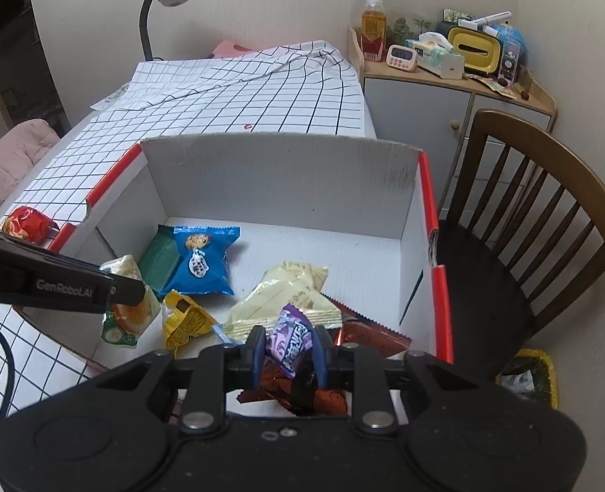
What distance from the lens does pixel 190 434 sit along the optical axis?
1.94 inches

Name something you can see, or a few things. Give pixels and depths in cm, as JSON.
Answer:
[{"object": "purple candy", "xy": [290, 343], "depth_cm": 13.3}, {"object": "brown-orange packet", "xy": [296, 396], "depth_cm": 15.8}]

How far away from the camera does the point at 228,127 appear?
0.503 metres

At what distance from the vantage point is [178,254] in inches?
11.42

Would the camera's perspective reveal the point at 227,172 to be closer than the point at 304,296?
No

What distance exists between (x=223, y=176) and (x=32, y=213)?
1.005ft

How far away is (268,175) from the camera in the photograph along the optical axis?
28.3 centimetres

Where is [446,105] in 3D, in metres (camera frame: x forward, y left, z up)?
(0.657, -0.369, 0.360)

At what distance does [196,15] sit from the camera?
2.526ft

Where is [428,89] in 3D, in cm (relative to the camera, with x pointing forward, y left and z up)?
(63.5, -31.1, 38.7)

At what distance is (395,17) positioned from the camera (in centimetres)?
69.5

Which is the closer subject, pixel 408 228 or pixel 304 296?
pixel 304 296

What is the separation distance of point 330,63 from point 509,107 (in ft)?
1.625

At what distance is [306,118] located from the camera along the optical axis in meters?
0.505

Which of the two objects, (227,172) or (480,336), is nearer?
(227,172)

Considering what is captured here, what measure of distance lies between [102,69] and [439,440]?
139.3 centimetres

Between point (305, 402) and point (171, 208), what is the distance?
0.270 metres

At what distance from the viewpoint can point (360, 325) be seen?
186 mm
